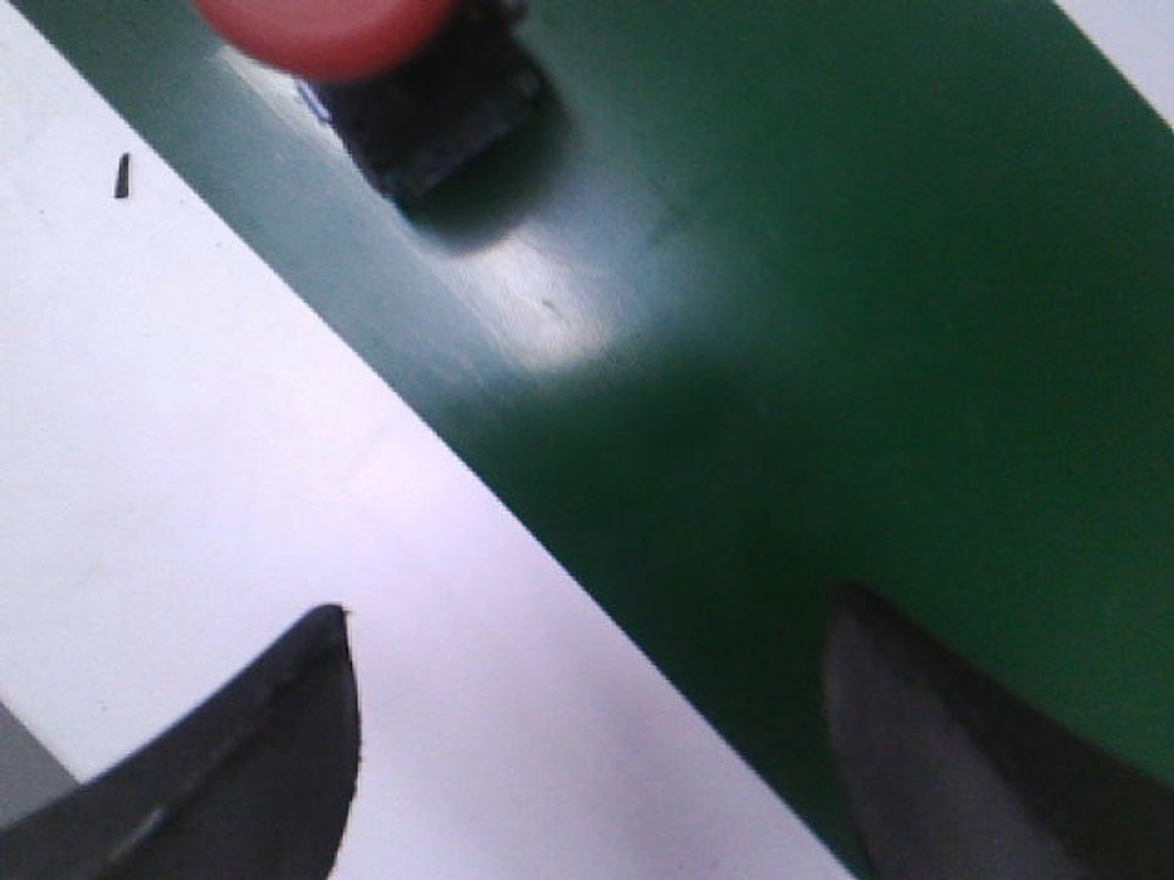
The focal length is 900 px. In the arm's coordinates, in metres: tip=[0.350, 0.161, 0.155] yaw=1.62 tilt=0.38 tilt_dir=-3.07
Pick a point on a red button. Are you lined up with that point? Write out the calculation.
Red button: at (323, 41)
Where the gripper would land: (598, 577)
Error right in the picture ~ -0.037 m
Error up in the picture ~ 0.086 m
Picture right, in the arm's axes = (cos(yaw), sin(yaw)) = (cos(1.62), sin(1.62)) = (-0.049, 0.999)
Picture up, in the arm's axes = (-sin(yaw), cos(yaw)) = (-0.999, -0.049)
Move = error right * picture right + error up * picture up = -0.037 * (-0.049, 0.999) + 0.086 * (-0.999, -0.049) = (-0.084, -0.041) m
New position = tip + move = (0.350, 0.161) + (-0.084, -0.041) = (0.266, 0.120) m
Distance to move = sqrt((-0.084)**2 + (-0.041)**2) = 0.093 m
Lined up (within 0.02 m)? 0.093 >= 0.02, so no
